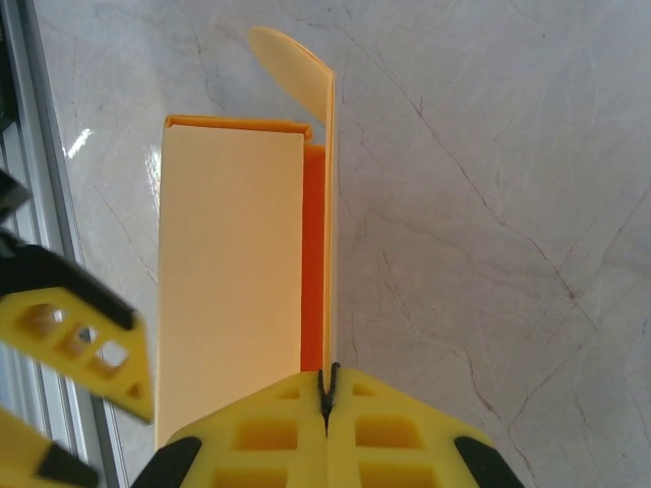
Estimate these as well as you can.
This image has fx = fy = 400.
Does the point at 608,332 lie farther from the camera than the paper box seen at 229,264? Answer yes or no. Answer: Yes.
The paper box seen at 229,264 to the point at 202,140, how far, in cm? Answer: About 3.7 cm.
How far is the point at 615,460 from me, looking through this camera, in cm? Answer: About 13.9 cm.
